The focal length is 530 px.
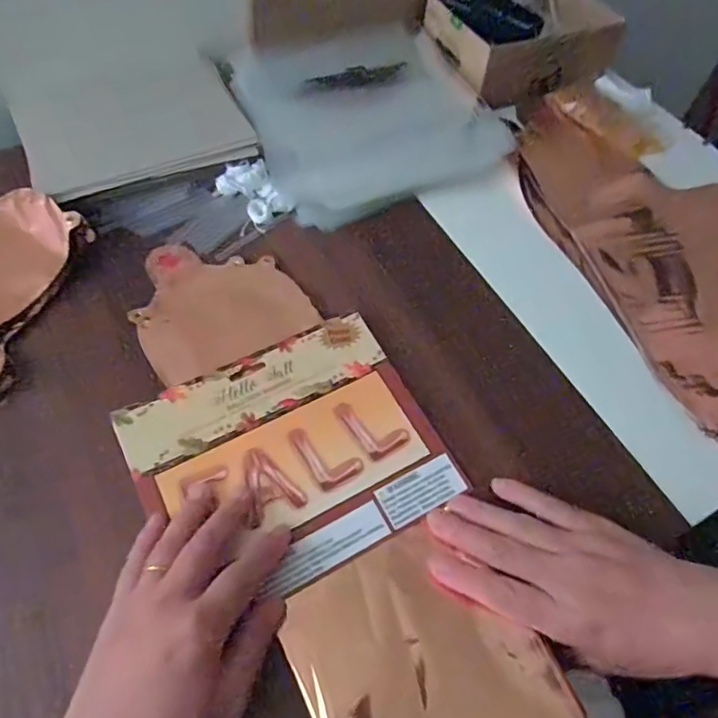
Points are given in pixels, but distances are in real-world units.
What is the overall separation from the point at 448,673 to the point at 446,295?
0.893 ft

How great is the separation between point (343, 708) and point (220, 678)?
0.232ft

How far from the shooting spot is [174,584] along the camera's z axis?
276mm

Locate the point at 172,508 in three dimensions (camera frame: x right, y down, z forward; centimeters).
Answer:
(-11.8, 9.5, 33.6)

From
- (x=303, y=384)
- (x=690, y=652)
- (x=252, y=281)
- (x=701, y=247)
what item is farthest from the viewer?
(x=701, y=247)

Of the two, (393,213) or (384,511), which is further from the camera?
(393,213)

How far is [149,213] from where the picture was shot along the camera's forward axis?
0.462 m

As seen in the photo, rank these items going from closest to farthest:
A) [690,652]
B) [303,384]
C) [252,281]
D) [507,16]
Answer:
[690,652], [303,384], [252,281], [507,16]

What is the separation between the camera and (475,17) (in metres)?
0.540

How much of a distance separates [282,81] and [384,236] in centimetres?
20.6

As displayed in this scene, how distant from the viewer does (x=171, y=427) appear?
36.3 cm

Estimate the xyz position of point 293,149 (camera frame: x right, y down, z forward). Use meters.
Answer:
(-0.062, -0.198, 0.504)

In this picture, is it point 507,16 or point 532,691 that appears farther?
point 507,16

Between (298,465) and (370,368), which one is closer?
(298,465)

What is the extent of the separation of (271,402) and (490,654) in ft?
0.682

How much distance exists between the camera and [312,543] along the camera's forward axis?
0.329 m

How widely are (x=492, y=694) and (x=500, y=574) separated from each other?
0.207ft

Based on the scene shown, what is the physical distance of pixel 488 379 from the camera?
0.402 meters

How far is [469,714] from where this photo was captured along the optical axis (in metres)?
0.292

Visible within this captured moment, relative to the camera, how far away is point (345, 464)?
357 millimetres

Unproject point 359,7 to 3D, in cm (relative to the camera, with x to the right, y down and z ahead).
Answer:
(0.0, -36.8, 55.8)

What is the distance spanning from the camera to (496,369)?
1.330 ft

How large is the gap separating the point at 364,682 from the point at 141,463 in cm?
19.0
